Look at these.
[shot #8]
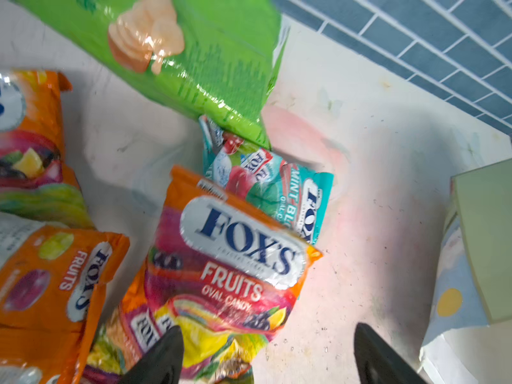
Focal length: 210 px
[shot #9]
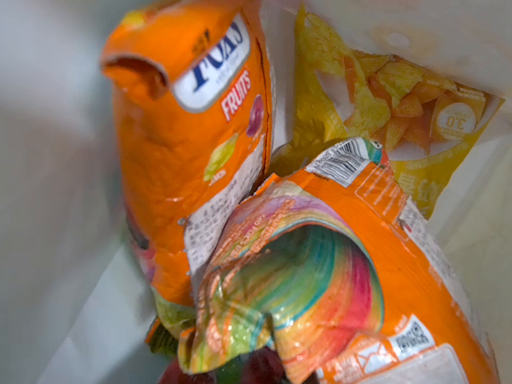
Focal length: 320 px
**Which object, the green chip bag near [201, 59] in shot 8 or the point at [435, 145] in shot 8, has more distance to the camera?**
I think the point at [435, 145] in shot 8.

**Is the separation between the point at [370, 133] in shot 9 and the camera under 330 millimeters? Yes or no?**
yes

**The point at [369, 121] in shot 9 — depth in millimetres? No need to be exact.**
166 millimeters, roughly.

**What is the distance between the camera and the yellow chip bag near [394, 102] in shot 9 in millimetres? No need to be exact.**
Depth: 161 millimeters.

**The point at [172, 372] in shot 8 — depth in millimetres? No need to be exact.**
Looks like 78 millimeters.

